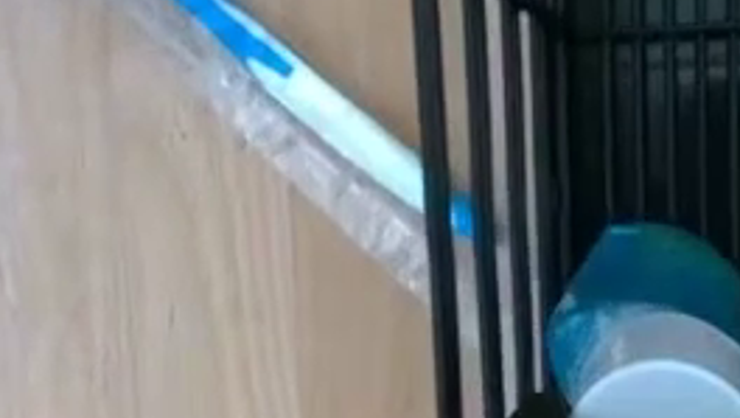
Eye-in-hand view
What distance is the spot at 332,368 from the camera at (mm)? 231 millimeters
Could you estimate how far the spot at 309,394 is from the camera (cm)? 23.4 centimeters
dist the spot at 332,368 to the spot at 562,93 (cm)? 9.1 centimeters
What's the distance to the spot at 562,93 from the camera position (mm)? 191 millimeters
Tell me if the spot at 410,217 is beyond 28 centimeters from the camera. no
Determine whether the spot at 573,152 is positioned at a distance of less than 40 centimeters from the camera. yes
